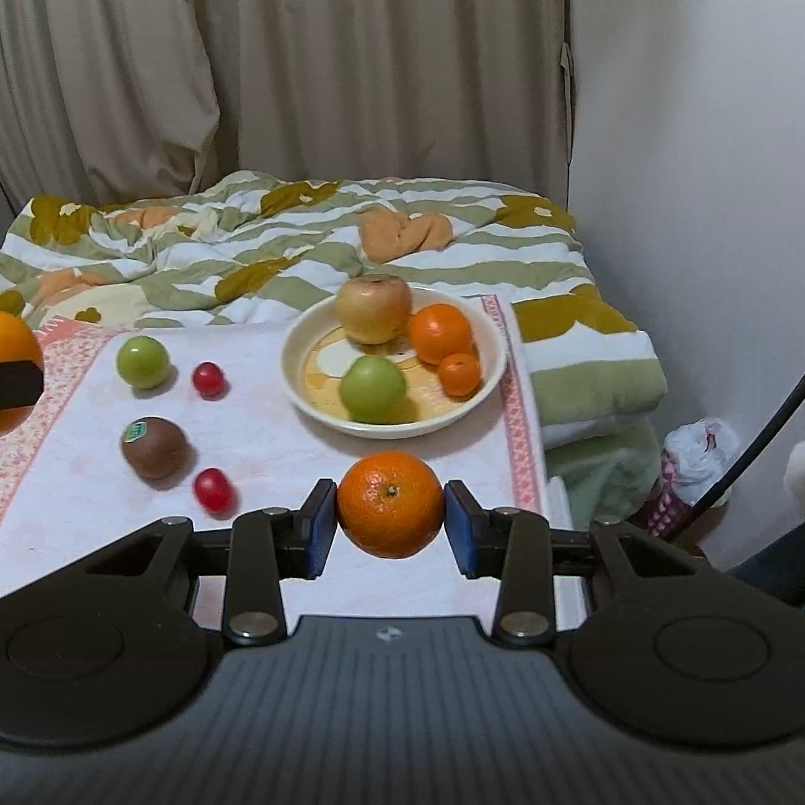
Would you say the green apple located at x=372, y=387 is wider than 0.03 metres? yes
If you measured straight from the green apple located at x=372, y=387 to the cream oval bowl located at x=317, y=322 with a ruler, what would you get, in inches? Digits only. 5.4
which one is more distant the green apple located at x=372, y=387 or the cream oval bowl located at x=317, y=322 cream oval bowl
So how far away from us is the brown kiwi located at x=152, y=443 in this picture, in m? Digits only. 0.327
